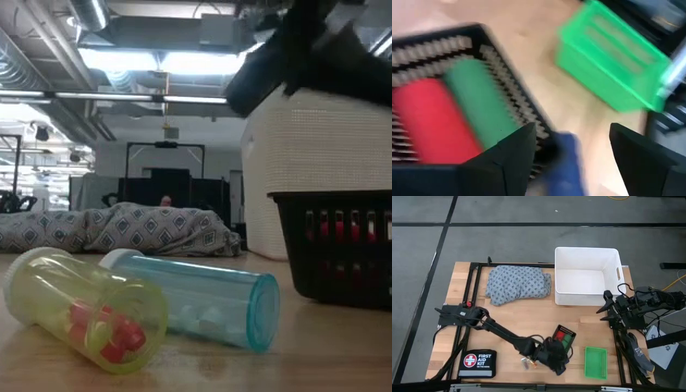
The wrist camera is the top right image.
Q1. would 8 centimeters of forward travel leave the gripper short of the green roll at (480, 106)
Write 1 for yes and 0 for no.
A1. 0

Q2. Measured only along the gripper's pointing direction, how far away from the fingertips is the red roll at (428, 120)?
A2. 3.4 centimeters

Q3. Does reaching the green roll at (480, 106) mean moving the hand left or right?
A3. left

